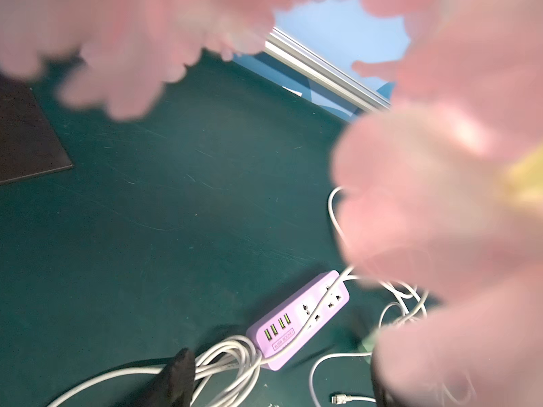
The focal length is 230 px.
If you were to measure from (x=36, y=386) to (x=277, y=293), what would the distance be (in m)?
0.234

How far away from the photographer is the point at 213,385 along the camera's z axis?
234 mm

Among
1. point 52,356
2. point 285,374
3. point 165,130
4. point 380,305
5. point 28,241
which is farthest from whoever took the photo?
point 380,305

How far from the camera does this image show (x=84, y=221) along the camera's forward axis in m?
0.240

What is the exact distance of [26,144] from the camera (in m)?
0.242

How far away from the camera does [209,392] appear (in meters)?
0.230

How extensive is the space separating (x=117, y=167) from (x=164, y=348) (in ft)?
0.638

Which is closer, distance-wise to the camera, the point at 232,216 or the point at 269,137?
the point at 232,216

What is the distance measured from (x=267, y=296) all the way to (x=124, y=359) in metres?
0.161

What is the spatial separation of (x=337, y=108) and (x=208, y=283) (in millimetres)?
457

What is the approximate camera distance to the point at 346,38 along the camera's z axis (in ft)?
1.396

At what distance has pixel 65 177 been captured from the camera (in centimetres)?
24.8

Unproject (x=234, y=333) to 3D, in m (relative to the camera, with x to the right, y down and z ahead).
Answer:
(-0.043, 0.145, 0.262)

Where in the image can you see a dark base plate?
[6,141]

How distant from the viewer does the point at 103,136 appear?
281mm

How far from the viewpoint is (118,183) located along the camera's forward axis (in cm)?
26.8

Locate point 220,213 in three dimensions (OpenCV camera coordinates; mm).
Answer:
(-68, 14, 311)

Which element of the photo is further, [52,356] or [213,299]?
[213,299]
